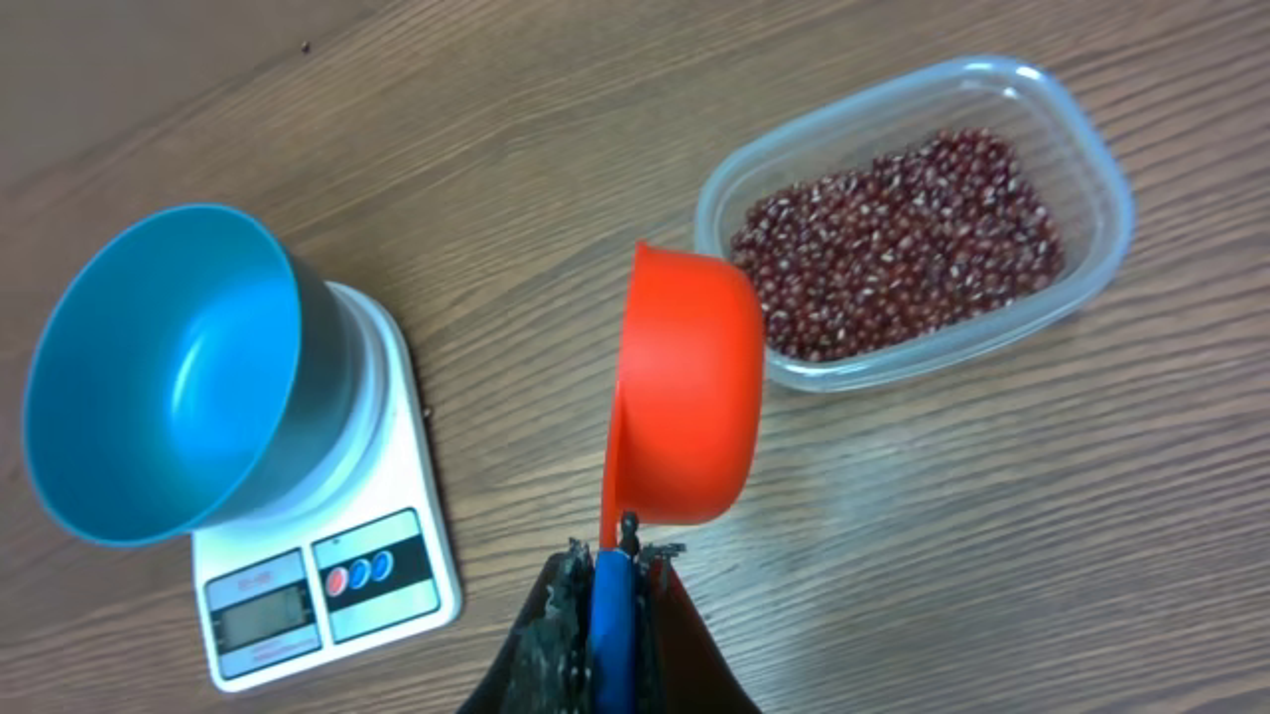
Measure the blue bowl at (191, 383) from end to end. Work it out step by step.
True size ≈ 16.7 cm
Edge pixels: (53, 513), (301, 264)
Apparent size = sqrt((301 - 53)^2 + (513 - 264)^2) = 351 px
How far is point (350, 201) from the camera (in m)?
0.440
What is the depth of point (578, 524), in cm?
33.9
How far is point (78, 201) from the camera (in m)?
0.519
